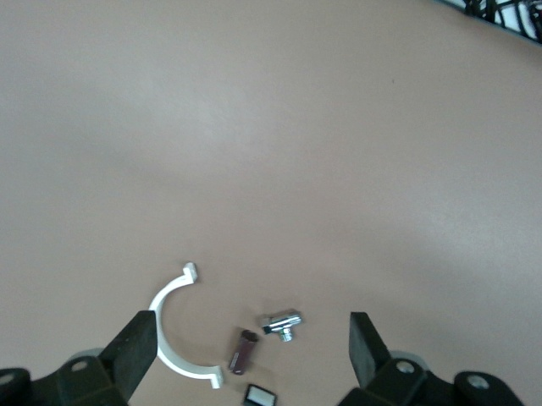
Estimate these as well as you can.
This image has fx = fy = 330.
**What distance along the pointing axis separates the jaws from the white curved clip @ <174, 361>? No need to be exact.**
34 centimeters or so.

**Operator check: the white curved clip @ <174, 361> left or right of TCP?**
That's left.

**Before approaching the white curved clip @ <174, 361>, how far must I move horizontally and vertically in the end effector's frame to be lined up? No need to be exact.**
Move 15 centimeters to the left and 22 centimeters down.

